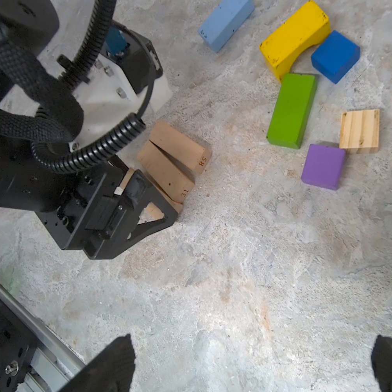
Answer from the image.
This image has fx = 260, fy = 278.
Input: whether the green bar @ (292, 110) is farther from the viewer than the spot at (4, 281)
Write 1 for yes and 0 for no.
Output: 0
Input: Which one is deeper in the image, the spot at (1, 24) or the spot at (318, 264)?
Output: spot at (318, 264)
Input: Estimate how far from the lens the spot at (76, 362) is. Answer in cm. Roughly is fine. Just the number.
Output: 33
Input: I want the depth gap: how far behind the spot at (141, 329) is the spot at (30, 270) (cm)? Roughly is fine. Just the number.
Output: 12
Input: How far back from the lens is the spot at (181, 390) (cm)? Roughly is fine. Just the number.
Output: 25
